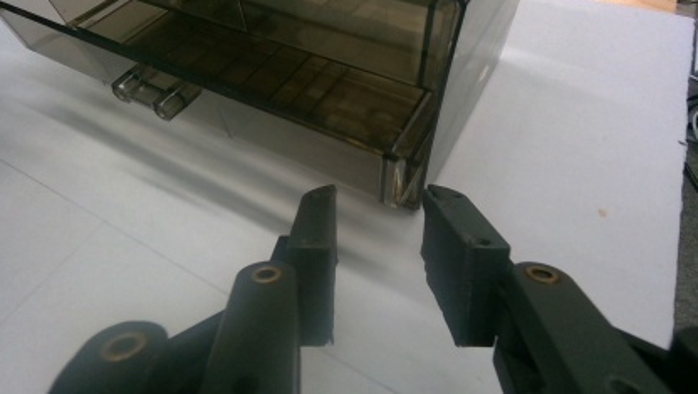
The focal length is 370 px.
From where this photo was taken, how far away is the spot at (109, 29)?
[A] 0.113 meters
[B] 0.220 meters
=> B
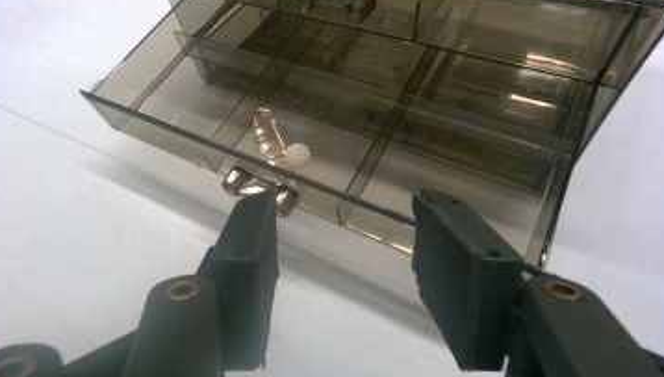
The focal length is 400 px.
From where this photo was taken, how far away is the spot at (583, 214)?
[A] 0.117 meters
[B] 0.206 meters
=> B
